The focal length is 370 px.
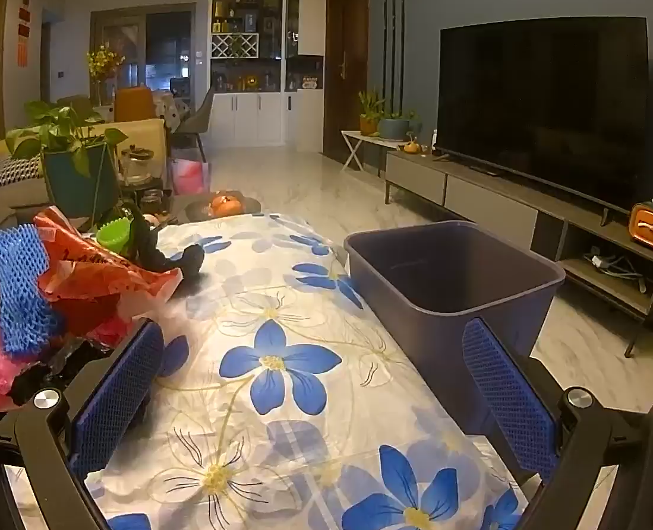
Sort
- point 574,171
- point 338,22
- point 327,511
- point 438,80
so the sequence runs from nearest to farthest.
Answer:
point 327,511 < point 574,171 < point 438,80 < point 338,22

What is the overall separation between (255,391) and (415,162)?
2.058 metres

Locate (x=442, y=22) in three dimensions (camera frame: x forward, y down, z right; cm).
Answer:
(203.8, -163.3, 82.3)

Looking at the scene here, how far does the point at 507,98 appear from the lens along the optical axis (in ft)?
5.226

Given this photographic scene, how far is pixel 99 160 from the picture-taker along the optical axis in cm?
82.7

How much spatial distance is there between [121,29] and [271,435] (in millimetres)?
5290

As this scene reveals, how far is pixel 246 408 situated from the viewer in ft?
0.870

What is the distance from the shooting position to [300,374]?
0.300 m

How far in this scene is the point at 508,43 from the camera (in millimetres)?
1462

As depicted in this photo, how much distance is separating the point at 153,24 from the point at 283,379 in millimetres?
5188

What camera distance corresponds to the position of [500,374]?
8.9 cm

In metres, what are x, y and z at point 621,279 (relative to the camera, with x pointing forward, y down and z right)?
(1.133, 0.100, 1.188)

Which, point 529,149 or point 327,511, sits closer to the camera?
point 327,511

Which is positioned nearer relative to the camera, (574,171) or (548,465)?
(548,465)

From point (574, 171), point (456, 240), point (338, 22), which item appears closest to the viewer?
point (456, 240)

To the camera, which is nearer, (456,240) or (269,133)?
(456,240)

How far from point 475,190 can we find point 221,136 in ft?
12.734

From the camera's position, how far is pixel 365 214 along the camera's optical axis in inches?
94.20

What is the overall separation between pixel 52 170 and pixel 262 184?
2.482 meters

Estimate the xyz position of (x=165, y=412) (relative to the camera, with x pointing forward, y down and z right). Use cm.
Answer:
(25.3, 11.9, -12.4)

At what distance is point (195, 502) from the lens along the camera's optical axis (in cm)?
19.5

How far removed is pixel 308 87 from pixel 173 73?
1.839 metres

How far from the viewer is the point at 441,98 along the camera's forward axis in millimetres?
2069
